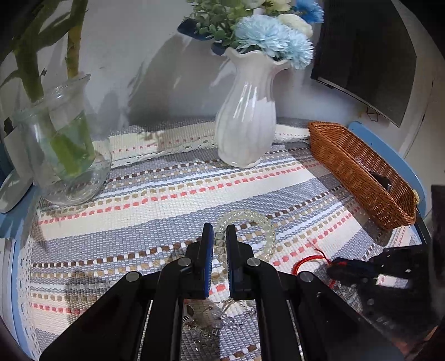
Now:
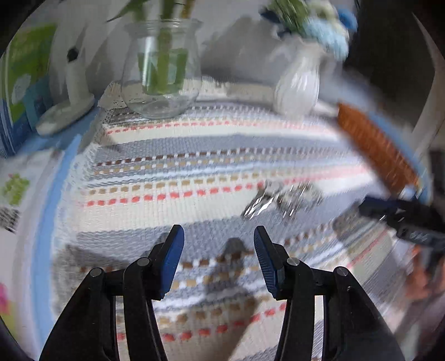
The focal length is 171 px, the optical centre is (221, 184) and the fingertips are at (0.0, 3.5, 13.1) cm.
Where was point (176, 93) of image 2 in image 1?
[89, 168]
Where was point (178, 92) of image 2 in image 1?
[92, 165]
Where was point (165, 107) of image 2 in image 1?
[86, 183]
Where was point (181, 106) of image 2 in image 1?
[101, 180]
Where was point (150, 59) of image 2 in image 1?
[44, 145]
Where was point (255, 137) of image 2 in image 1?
[178, 217]
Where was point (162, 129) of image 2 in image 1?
[78, 221]
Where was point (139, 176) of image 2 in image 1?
[60, 286]
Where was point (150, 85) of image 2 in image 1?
[57, 169]
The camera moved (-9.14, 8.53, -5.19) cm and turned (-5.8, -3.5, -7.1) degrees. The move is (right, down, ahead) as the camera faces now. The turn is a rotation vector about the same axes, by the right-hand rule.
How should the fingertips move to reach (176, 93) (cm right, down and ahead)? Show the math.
Same point in image 1: (89, 168)
Lens distortion: too large to triangulate
Estimated depth ≈ 23.6 cm
Right of the camera ≈ -7.0 cm
Down from the camera ≈ -14.5 cm
From the fingertips = (right, down, depth) − fingertips = (-7.0, -14.5, 23.6) − (0.0, 3.5, 13.1) = (-7.0, -18.0, 10.5) cm
Between the fingers? no
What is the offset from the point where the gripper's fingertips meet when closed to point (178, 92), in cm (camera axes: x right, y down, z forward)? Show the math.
Same point in image 1: (92, 165)
Lens distortion: too large to triangulate
Estimated depth ≈ 23.9 cm
Right of the camera ≈ -6.8 cm
Down from the camera ≈ -14.9 cm
From the fingertips = (right, down, depth) − fingertips = (-6.8, -14.9, 23.9) − (0.0, 3.5, 13.1) = (-6.8, -18.4, 10.8) cm
Between the fingers? no
